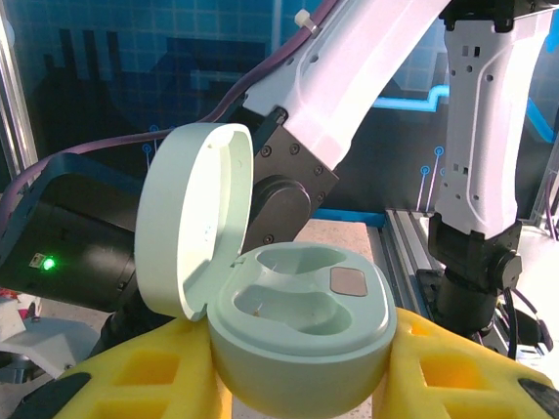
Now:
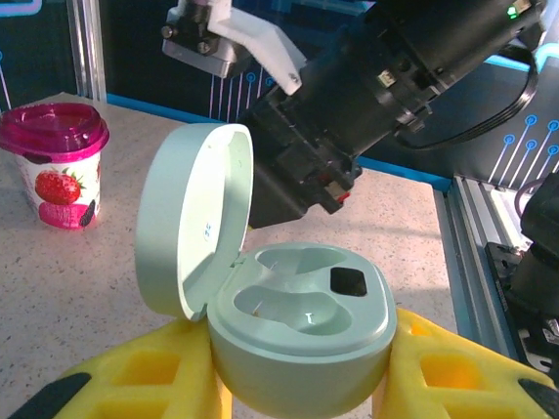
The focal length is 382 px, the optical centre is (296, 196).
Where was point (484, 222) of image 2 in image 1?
[414, 250]
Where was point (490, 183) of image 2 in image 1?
[418, 211]
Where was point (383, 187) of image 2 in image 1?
[320, 233]
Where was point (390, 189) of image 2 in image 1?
[327, 235]
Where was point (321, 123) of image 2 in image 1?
hidden
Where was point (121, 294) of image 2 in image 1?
hidden
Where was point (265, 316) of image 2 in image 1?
moved
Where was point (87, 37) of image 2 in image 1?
[17, 137]
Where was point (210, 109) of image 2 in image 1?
hidden
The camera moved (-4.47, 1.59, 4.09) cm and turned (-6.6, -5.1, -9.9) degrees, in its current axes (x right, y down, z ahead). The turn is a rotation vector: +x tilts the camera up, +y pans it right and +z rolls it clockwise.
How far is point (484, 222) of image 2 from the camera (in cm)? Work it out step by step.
Same point in image 1: (414, 250)
Lens distortion: small
Corrected for the turn = (414, 250) rotated by (6.6, 5.1, 9.9) degrees = (443, 230)
Parallax in x = 443 - 484 = -41 px
Pixels from centre = 443 - 296 = 147 px
Depth = (focal length × move right - pixels from centre × move ahead) / parallax = (382 × (-4.47) - 147 × 4.09) / (-41) = (-1707.54 - 601.23) / (-41) = -2308.77 / (-41) = 56.3 cm
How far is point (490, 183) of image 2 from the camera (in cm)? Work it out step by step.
Same point in image 1: (418, 211)
Lens distortion: small
Corrected for the turn = (418, 211) rotated by (6.6, 5.1, 9.9) degrees = (456, 191)
Parallax in x = 456 - 490 = -34 px
Pixels from centre = 456 - 296 = 160 px
Depth = (focal length × move right - pixels from centre × move ahead) / parallax = (382 × (-4.47) - 160 × 4.09) / (-34) = (-1707.54 - 654.4) / (-34) = -2361.94 / (-34) = 69.5 cm
